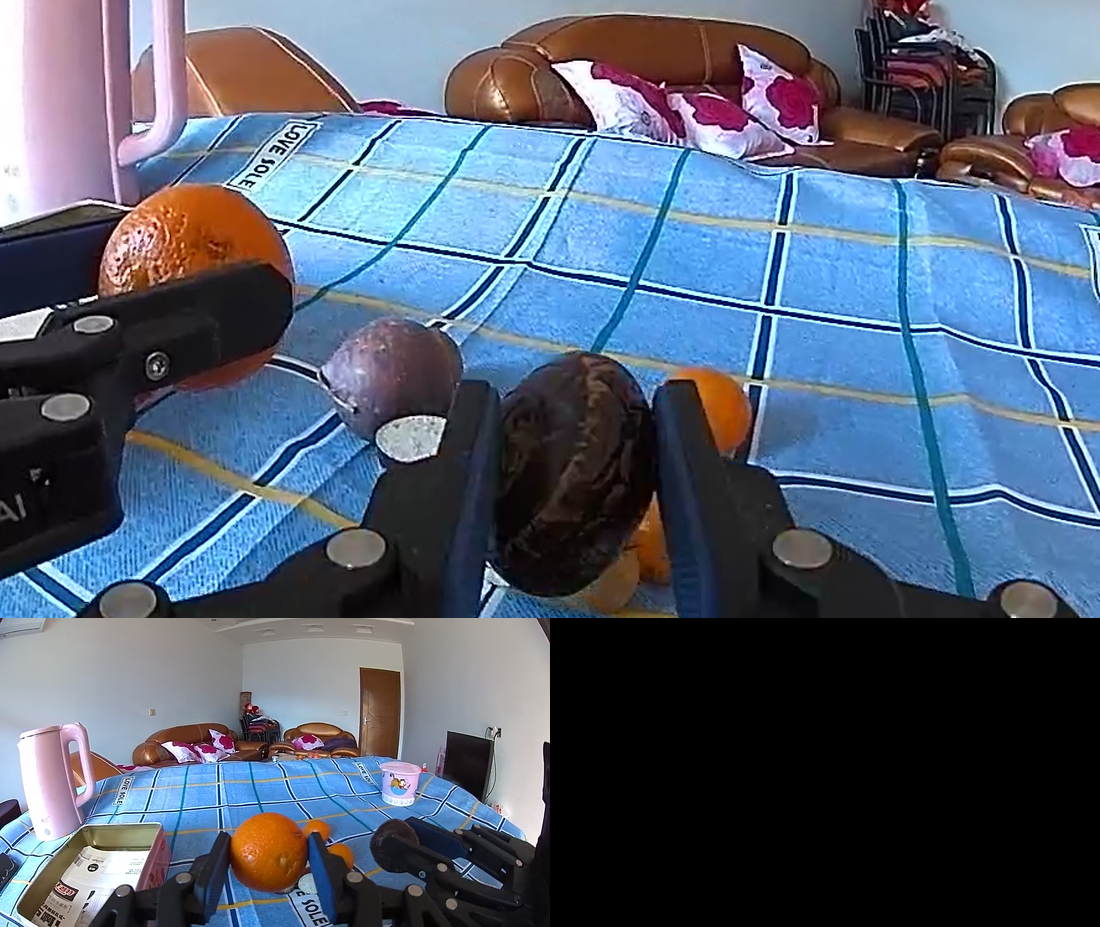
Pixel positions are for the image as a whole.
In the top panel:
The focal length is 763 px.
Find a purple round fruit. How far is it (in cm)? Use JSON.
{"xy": [391, 375], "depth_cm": 25.8}
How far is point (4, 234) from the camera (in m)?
0.137
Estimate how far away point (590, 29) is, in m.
2.914
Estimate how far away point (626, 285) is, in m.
0.427
